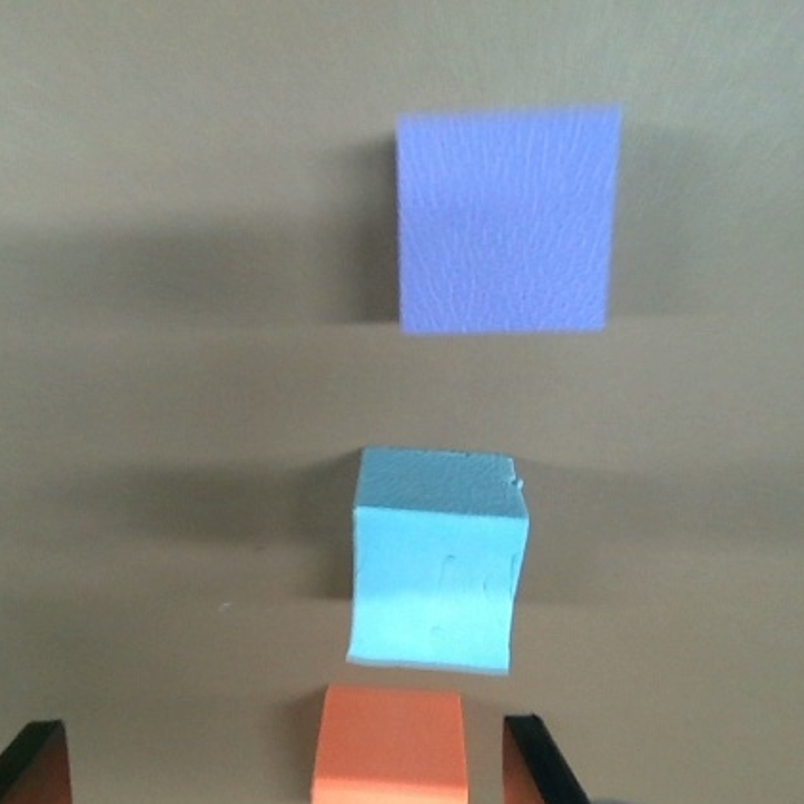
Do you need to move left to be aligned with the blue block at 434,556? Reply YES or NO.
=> NO
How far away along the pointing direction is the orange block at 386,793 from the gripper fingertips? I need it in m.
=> 0.125 m
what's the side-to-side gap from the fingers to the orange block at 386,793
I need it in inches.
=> Right by 1.3 in
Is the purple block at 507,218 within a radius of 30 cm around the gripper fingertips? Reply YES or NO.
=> YES
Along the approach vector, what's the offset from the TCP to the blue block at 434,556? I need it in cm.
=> 8.1 cm
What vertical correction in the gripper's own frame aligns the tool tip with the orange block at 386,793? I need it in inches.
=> Down by 3.5 in
